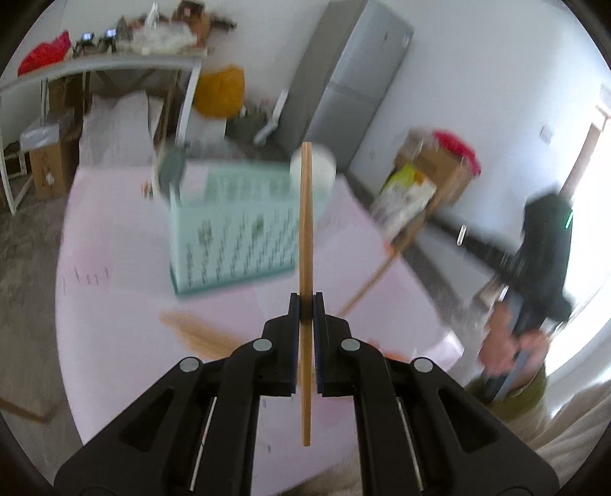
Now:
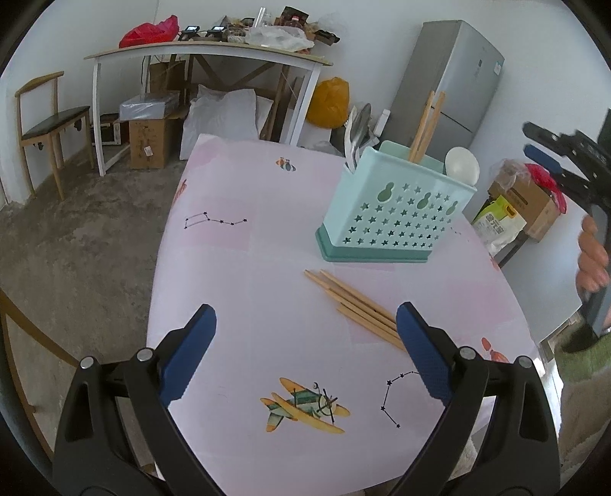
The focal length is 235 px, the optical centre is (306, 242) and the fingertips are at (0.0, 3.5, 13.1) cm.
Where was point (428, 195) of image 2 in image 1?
[261, 217]
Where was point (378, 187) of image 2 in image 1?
[195, 229]
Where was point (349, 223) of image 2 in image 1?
[183, 264]
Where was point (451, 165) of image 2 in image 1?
[296, 177]
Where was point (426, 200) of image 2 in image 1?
[261, 222]
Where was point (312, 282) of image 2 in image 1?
[164, 323]
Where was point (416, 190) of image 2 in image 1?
[244, 218]
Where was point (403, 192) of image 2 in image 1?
[226, 223]
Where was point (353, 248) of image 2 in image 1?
[199, 282]
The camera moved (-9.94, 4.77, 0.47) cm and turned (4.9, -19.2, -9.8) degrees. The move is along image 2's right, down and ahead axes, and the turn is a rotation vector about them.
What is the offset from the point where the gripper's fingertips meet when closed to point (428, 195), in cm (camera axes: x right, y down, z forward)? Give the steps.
In image 1: (261, 217)
Lens distortion: too large to triangulate
Depth by eye ≈ 23.6 cm
Right of the camera ≈ 13.7 cm
Down from the camera ≈ -5.3 cm
From the fingertips = (right, down, depth) - fingertips = (13.7, -5.3, 23.6) - (0.0, 3.5, 13.1) = (13.7, -8.8, 10.5) cm
Between the fingers? no
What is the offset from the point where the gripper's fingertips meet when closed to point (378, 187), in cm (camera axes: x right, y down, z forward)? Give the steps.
In image 1: (195, 229)
Lens distortion: too large to triangulate
Depth by eye ≈ 21.6 cm
Right of the camera ≈ 6.9 cm
Down from the camera ≈ -5.3 cm
From the fingertips = (right, down, depth) - fingertips = (6.9, -5.3, 21.6) - (0.0, 3.5, 13.1) = (6.9, -8.8, 8.5) cm
Between the fingers? no
